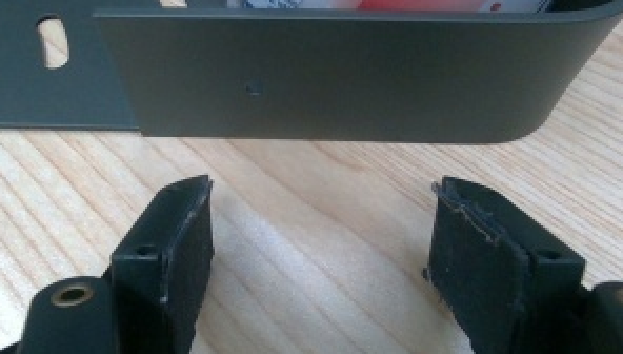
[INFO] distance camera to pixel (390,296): 0.11 m
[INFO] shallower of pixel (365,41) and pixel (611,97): pixel (365,41)
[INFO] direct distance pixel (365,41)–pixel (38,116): 0.09 m
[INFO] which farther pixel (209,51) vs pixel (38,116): pixel (38,116)
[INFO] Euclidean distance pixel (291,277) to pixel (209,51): 0.05 m
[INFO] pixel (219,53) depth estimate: 0.10 m
